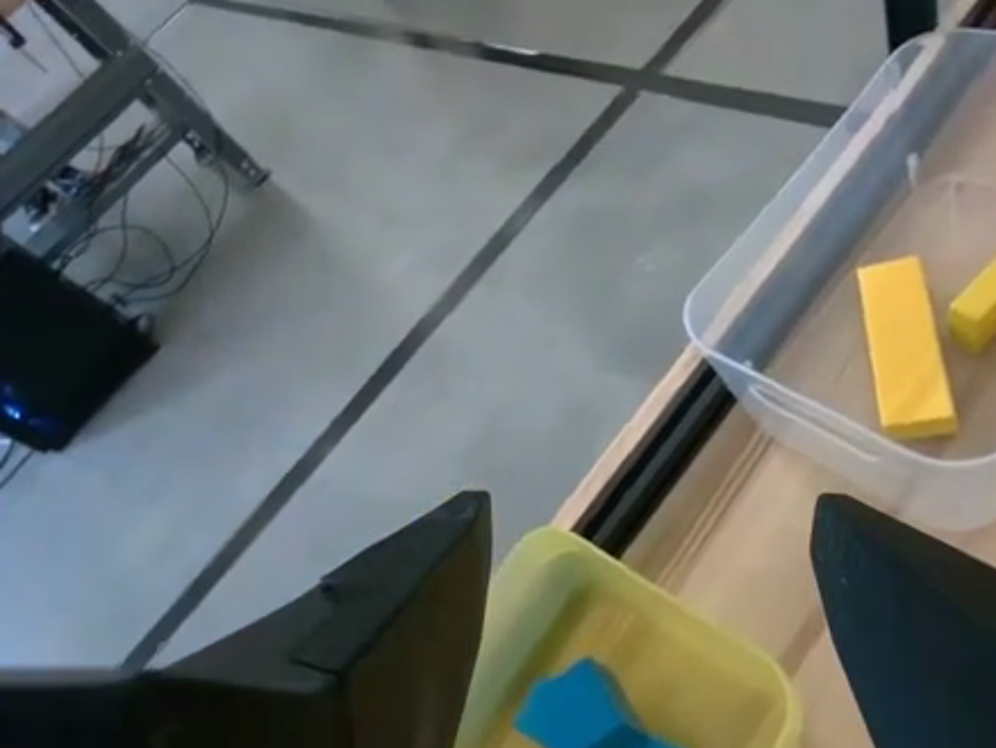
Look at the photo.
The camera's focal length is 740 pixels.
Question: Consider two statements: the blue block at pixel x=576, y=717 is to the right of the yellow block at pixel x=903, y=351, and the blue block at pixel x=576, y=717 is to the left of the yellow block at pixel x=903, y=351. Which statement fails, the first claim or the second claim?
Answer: the first claim

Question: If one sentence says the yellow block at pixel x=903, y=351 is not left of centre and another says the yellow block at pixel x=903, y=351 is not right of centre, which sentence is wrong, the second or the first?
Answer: the second

